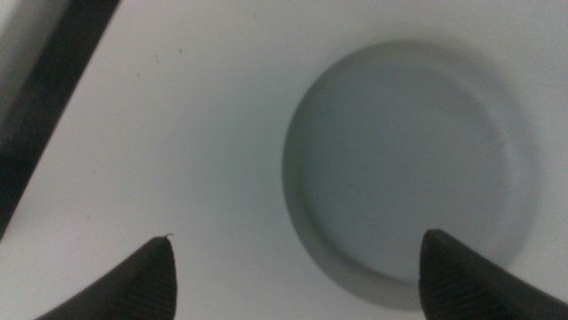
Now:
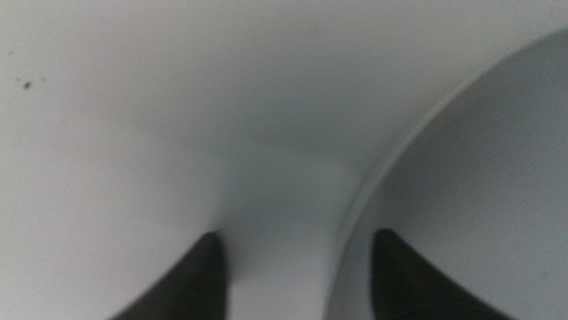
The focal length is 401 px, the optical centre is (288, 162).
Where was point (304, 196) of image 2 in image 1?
[278, 112]
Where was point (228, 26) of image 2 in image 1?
[251, 41]
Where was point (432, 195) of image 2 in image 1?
[337, 119]
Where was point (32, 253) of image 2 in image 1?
[165, 118]
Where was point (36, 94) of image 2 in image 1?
[179, 58]
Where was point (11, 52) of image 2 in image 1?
[173, 42]
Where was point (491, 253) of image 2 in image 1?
[370, 155]
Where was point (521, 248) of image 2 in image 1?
[387, 155]
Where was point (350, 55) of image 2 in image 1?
[300, 56]
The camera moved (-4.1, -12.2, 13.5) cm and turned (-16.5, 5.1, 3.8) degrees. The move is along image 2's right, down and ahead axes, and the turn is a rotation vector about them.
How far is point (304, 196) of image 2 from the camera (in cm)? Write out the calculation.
In image 1: (278, 112)
Lens distortion: small
With the camera's turn undone = (278, 112) rotated by (16.5, -5.1, -3.8) degrees = (232, -12)
Disparity in y = -12 - 196 = -208 px
Pixels from centre = -12 - 162 = -174 px
Depth = (focal length * move down - pixels from centre * move ahead) / disparity = (401 * (-12.2) - (-174) * 13.5) / (-208) = (-4892.2 - (-2349)) / (-208) = -2543.2 / (-208) = 12.2 cm
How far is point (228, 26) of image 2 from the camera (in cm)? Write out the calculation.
In image 1: (251, 41)
Lens distortion: small
With the camera's turn undone = (251, 41) rotated by (16.5, -5.1, -3.8) degrees = (193, -100)
Disparity in y = -100 - 26 = -126 px
Pixels from centre = -100 - 162 = -262 px
Depth = (focal length * move down - pixels from centre * move ahead) / disparity = (401 * (-12.2) - (-262) * 13.5) / (-126) = (-4892.2 - (-3537)) / (-126) = -1355.2 / (-126) = 10.8 cm
